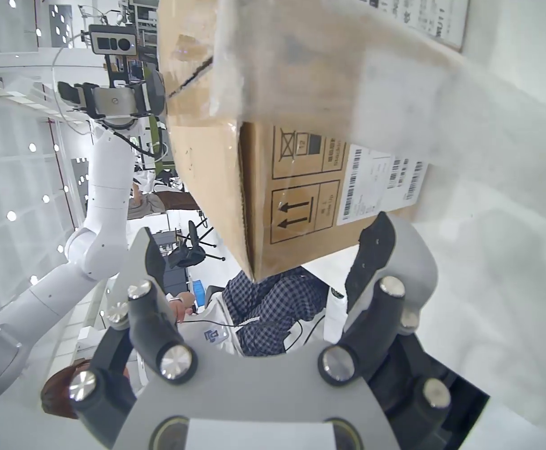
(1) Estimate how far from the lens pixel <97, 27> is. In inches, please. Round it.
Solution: It's 10 inches away.
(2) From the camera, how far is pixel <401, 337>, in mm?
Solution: It's 76 millimeters away.
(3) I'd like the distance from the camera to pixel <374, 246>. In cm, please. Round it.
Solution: Roughly 9 centimeters.
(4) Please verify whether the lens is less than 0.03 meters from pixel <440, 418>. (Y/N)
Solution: N
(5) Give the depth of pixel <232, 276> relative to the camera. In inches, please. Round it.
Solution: I'd estimate 111 inches.
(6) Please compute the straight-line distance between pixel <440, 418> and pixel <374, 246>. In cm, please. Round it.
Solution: The distance is about 6 centimeters.
